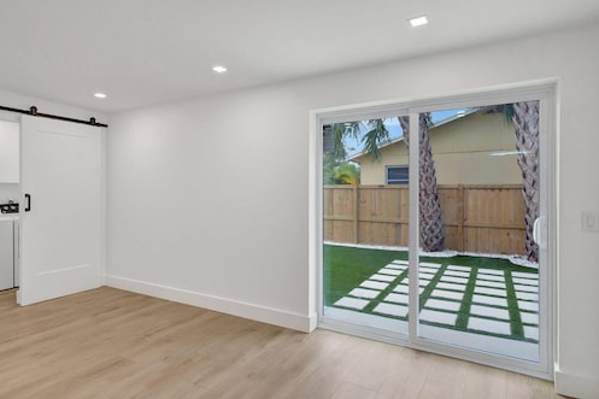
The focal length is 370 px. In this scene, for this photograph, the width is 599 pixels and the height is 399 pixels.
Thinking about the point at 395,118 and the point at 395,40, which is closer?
the point at 395,40

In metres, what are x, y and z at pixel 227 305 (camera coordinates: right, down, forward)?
(-0.79, 1.14, 4.00)

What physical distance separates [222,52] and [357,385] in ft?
8.63

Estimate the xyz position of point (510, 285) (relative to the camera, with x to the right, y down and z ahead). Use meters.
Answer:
(1.64, 0.66, 3.03)

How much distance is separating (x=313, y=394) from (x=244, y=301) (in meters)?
1.60

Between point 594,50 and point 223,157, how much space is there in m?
3.18

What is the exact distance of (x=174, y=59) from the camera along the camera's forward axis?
296cm

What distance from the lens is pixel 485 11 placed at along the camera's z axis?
2260mm

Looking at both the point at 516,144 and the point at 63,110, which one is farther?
the point at 63,110

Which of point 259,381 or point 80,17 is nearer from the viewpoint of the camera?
point 80,17

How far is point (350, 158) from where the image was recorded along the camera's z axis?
3.62 m

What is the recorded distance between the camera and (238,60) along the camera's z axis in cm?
300

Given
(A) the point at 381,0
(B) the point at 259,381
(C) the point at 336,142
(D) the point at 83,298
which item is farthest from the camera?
(D) the point at 83,298

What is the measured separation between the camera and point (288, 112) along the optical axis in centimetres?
362

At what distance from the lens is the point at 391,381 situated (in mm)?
2687

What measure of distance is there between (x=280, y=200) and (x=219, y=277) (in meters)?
1.16

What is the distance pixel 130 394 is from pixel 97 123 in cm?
367

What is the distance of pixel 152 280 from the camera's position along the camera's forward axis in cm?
460

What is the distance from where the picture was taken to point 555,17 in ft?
7.74

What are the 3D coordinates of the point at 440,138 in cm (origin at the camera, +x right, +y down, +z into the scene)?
(118, -52, 318)

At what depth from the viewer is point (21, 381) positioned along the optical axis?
249 centimetres

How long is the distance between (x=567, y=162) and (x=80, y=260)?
519 centimetres

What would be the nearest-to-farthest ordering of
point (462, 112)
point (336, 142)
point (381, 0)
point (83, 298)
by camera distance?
point (381, 0)
point (462, 112)
point (336, 142)
point (83, 298)
